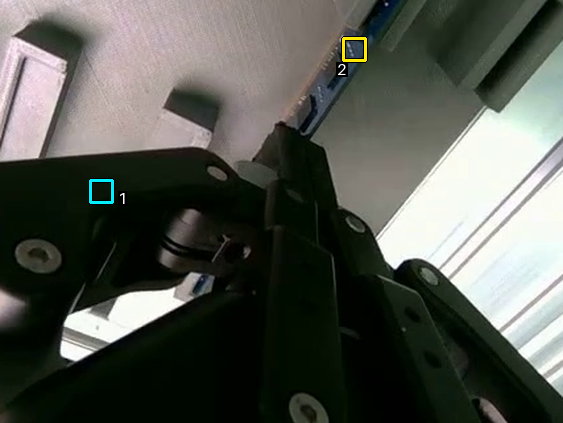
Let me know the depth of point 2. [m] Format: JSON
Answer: {"result_m": 0.141}
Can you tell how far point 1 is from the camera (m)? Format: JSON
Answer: {"result_m": 0.090}
